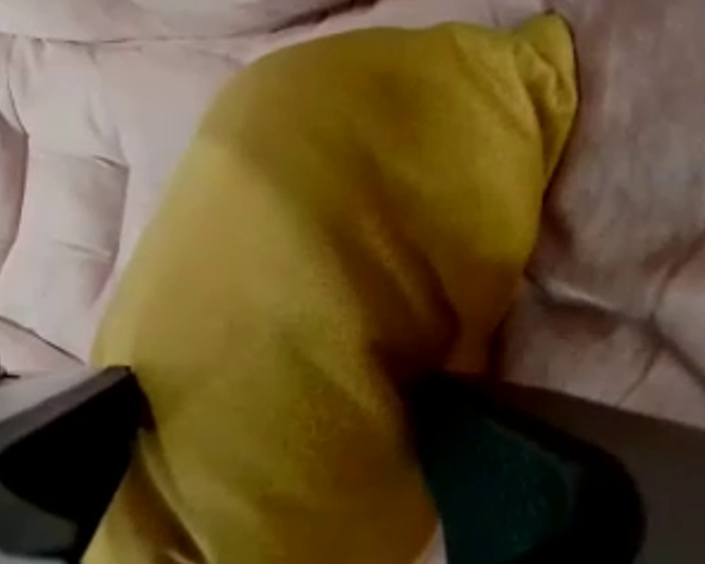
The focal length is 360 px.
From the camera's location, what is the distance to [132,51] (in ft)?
0.742

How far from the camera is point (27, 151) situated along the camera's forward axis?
11.06 inches

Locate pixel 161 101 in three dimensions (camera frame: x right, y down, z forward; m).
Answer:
(-0.154, -0.144, 0.241)

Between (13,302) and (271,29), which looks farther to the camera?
(13,302)

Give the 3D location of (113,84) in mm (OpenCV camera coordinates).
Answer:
(-207, -167, 239)

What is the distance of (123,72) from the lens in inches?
9.20

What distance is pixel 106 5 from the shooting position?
186mm

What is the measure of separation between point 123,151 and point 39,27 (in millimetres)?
156

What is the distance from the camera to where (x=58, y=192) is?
0.954ft

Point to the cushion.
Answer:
(316, 292)

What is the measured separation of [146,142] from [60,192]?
0.131 m

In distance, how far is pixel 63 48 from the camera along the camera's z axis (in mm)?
227

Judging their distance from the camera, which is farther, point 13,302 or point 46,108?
point 13,302

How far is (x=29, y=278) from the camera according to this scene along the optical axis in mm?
312

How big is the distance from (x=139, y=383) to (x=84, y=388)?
4.0cm

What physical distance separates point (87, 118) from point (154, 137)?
3.26 inches

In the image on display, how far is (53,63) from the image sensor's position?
0.232 meters
